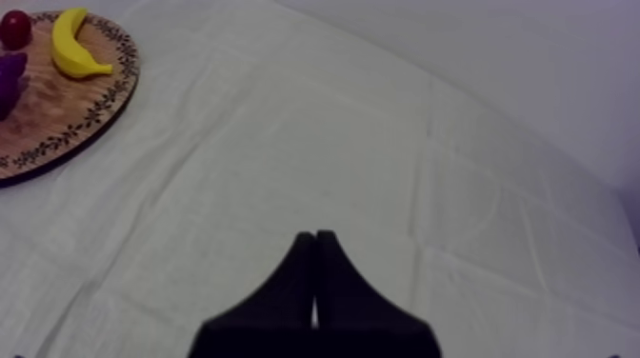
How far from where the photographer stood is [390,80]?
0.534m

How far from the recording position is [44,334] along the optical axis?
0.630ft

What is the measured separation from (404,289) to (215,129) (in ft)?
0.803

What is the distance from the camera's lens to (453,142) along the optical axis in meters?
0.483

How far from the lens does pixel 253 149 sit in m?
0.369

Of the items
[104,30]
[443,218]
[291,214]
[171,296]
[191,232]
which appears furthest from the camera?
[104,30]

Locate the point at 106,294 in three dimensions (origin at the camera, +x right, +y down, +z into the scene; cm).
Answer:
(-16.8, 8.6, 23.1)

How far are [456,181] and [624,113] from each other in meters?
0.431

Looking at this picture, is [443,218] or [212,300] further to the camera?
[443,218]

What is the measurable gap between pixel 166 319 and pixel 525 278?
0.350 metres

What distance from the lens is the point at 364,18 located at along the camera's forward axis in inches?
22.83

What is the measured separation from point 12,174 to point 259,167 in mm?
255

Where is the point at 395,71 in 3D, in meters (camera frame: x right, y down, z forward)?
(0.101, -0.170, 0.556)

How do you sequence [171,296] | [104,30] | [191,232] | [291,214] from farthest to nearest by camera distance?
1. [104,30]
2. [291,214]
3. [191,232]
4. [171,296]

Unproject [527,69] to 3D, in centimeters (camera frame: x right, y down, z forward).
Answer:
(33.2, -18.7, 54.4)

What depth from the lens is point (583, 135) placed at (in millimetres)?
571

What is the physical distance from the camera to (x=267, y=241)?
11.74 inches

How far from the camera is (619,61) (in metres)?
0.480

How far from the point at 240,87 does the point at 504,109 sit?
0.445m

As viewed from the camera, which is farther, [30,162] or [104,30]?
[104,30]

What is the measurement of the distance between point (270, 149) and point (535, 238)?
0.333m

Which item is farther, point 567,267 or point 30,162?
point 567,267

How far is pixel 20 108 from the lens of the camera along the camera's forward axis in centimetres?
31.3
